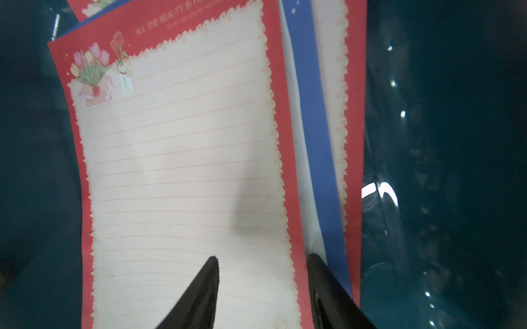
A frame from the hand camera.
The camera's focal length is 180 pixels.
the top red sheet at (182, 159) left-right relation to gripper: left
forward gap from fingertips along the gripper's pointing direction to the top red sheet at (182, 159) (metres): 0.038
